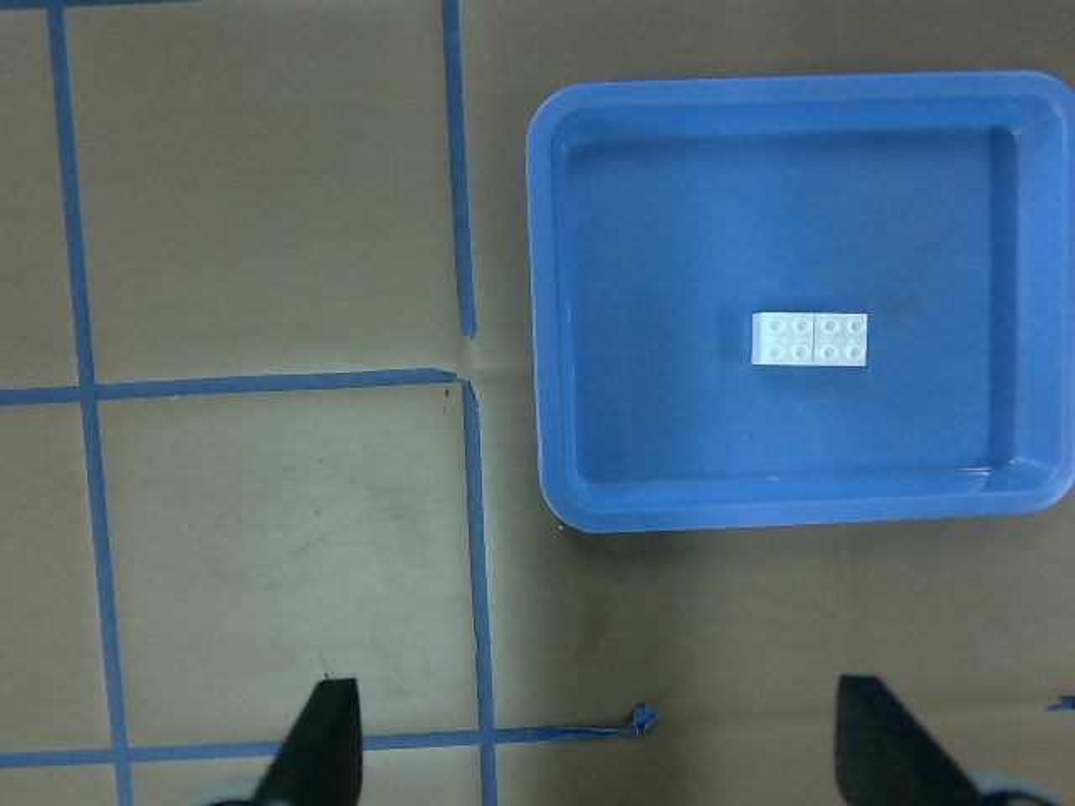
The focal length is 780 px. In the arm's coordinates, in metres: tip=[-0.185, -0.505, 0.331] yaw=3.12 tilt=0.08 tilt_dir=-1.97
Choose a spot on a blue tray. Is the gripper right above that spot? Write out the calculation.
Blue tray: pixel (904, 200)
Where the gripper would land: (552, 481)
Error right in the image: about 0.225 m
Error up in the image: about 0.170 m
Image right, in the arm's axes = (cos(yaw), sin(yaw)) = (cos(3.12), sin(3.12)) = (-1.000, 0.022)
Image up, in the arm's axes = (-sin(yaw), cos(yaw)) = (-0.022, -1.000)
Move = error right * image right + error up * image up = 0.225 * (-1.000, 0.022) + 0.170 * (-0.022, -1.000) = (-0.229, -0.165) m
New position = tip + move = (-0.185, -0.505) + (-0.229, -0.165) = (-0.414, -0.670) m
Distance to move = sqrt((-0.229)^2 + (-0.165)^2) = 0.282 m
Lined up (within 0.02 m)? 0.282 >= 0.02, so no
